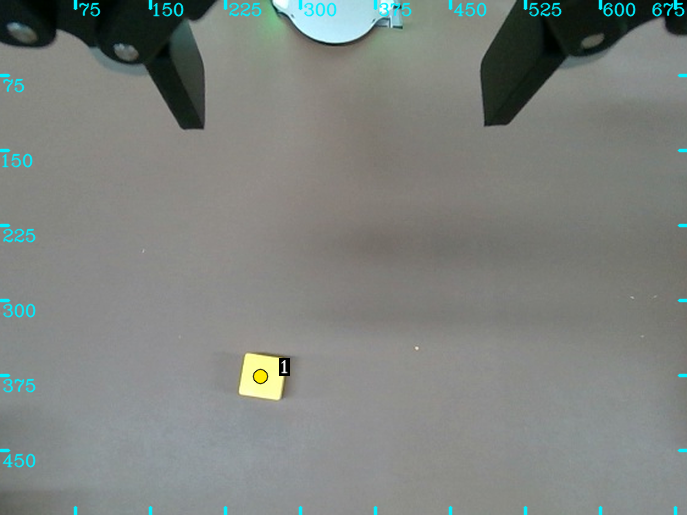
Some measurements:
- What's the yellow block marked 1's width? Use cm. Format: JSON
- {"estimate_cm": 5.4}
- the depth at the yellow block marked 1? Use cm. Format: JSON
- {"estimate_cm": 56.4}
